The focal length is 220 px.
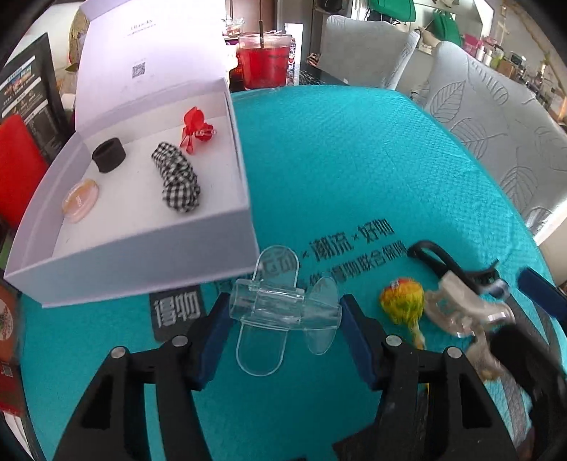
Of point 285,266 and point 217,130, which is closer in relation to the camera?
point 285,266

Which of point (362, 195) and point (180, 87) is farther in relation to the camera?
point (180, 87)

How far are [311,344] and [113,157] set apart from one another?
26.8cm

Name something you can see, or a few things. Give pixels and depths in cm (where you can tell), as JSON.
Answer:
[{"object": "clear plastic clip", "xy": [281, 307]}, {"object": "black ring", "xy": [108, 154]}, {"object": "red drink jug", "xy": [263, 61], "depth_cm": 26.9}, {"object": "checked scrunchie", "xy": [177, 176], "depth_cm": 13.9}, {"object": "red clip", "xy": [195, 129], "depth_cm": 19.0}, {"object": "open white box", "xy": [141, 258], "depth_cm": 9.5}]

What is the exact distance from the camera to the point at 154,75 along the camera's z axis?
0.184 metres

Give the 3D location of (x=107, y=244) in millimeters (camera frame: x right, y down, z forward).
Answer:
(-82, 6, 79)

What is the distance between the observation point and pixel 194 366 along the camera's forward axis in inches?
2.46

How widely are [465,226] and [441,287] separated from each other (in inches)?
4.44

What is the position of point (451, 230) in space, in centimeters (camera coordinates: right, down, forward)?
(15.1, -0.2, 15.7)

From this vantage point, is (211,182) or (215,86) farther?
(215,86)

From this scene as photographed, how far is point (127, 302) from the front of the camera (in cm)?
11.7

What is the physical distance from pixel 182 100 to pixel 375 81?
590 mm

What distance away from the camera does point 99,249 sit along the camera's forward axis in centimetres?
7.9

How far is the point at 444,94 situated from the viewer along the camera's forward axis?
12.23 inches

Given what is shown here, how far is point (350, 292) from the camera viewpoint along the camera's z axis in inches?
5.01

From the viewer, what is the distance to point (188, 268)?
0.374ft

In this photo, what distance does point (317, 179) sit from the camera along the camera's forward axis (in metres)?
0.183

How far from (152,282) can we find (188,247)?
0.148 feet
